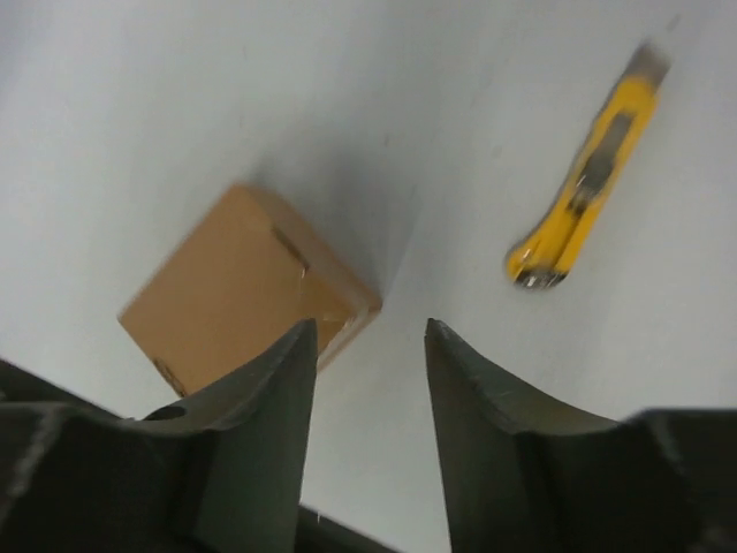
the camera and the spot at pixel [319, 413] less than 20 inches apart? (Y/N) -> Y
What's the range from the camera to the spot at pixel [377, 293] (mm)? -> 288 millimeters
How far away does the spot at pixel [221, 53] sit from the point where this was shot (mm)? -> 310 millimeters
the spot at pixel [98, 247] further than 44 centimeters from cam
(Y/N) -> N
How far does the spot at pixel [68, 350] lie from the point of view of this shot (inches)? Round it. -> 14 inches
